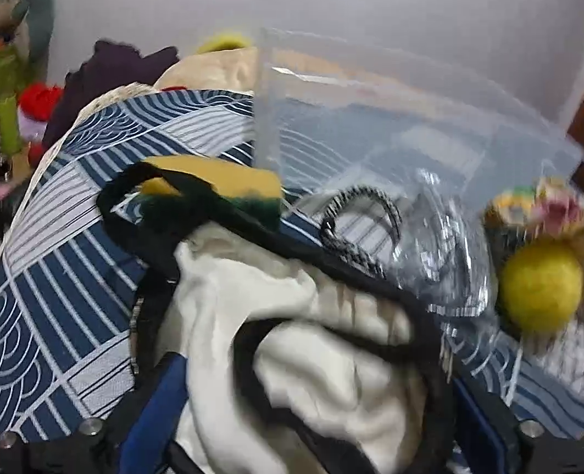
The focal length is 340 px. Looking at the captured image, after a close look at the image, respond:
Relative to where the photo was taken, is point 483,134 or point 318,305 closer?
point 318,305

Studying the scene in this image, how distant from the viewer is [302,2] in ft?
4.05

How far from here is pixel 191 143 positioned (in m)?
0.24

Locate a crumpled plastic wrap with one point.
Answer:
[444,264]

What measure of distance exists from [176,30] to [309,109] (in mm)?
1487

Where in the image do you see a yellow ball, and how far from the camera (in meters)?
(539, 289), 0.124 meters

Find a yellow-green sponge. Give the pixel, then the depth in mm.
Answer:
(224, 184), 138 mm

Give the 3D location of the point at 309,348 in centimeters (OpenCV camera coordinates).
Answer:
(0.5, 3.4, 10.0)

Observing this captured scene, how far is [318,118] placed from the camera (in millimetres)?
167

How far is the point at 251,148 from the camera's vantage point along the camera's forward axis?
239 mm

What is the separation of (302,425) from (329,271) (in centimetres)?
5.1

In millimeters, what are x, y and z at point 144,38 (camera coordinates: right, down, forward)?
(-675, -915, 1236)

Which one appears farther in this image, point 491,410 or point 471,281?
point 471,281

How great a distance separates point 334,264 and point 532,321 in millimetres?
105

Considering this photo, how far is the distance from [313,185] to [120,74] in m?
0.63

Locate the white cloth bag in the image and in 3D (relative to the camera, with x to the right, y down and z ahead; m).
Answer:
[306, 368], at (0.004, 0.040, 0.096)

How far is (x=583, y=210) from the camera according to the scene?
115mm

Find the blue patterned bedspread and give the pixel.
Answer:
(54, 297)

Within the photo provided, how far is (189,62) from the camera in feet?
2.17

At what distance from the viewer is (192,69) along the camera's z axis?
0.64 m

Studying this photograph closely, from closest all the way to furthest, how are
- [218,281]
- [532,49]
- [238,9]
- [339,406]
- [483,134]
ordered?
[339,406], [218,281], [483,134], [238,9], [532,49]

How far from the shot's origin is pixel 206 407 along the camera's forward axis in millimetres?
90
